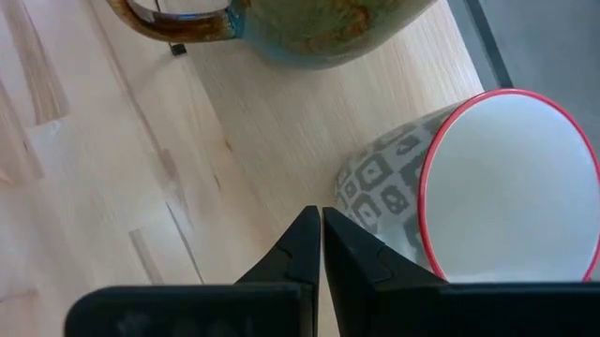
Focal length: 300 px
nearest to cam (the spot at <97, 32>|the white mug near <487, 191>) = white mug near <487, 191>
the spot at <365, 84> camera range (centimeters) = 21.4
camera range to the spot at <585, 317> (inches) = 1.4
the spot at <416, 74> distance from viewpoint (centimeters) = 22.5
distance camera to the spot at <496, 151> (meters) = 0.111
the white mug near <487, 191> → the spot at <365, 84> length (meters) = 0.125
